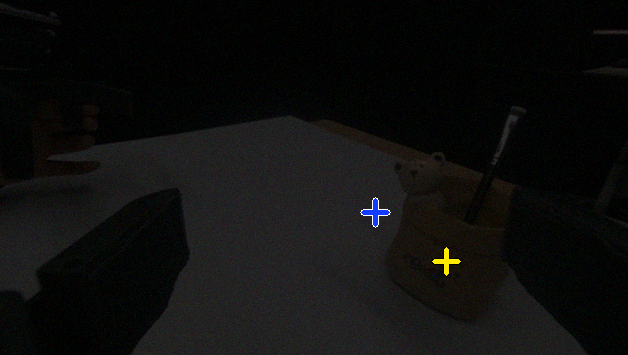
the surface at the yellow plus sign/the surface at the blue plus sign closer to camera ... surface at the yellow plus sign
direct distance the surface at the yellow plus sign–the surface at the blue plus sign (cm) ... 14.8
